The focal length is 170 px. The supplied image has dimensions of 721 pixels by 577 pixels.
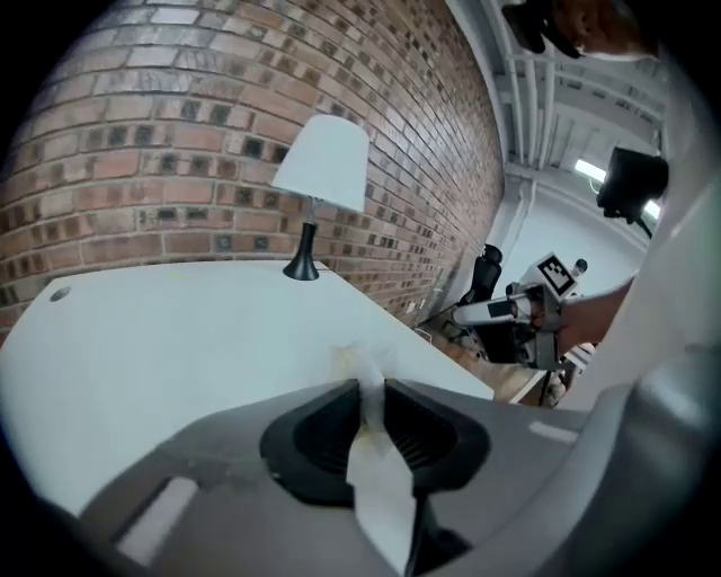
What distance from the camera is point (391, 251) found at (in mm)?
861

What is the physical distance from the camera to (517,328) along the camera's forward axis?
0.190 metres

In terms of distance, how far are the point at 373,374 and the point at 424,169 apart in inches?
37.55

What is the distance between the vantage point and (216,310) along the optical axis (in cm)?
22.3

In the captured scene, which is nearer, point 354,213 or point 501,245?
point 354,213

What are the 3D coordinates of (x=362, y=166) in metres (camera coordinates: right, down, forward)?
(-0.005, -0.268, 0.309)

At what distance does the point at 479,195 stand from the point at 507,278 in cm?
165.1

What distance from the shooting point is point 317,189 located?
278mm

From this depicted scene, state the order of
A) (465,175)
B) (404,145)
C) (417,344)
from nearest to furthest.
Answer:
(417,344)
(404,145)
(465,175)

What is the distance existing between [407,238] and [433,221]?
278mm

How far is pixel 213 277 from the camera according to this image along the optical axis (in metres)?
0.292

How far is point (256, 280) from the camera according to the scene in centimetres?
34.2

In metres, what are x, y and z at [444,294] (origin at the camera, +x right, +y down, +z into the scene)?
(1.000, 0.014, 2.025)

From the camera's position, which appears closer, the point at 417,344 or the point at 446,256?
the point at 417,344

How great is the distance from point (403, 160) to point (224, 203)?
0.679 metres

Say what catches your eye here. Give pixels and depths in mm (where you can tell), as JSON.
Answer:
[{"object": "white-shaded lamp", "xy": [322, 167], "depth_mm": 272}, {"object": "brick wall", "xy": [148, 148]}]

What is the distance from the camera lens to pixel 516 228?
2.103 m

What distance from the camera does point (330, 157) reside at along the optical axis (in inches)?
10.64
